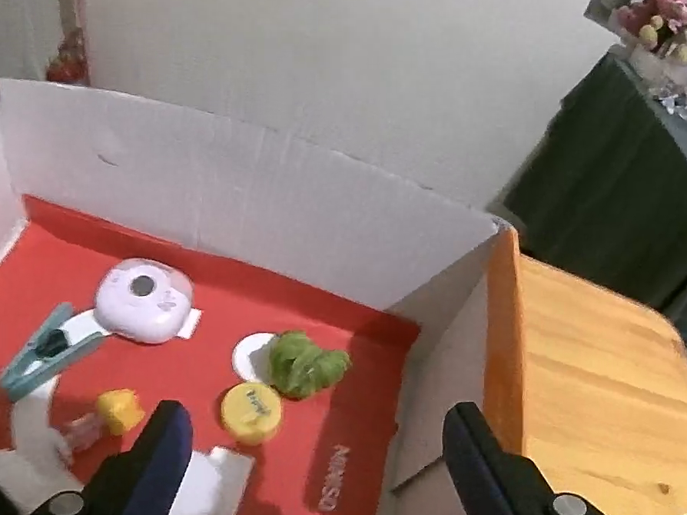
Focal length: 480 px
The yellow round cap at (251, 413) — how wide is it in reality in meters? Format: JSON
Answer:
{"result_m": 0.030}
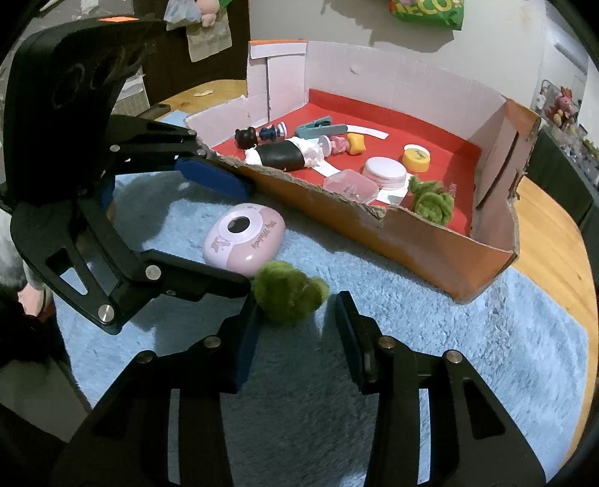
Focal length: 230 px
The green fuzzy ball at (285, 293) — how wide is it in reality in meters? Format: JSON
Answer:
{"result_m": 0.034}
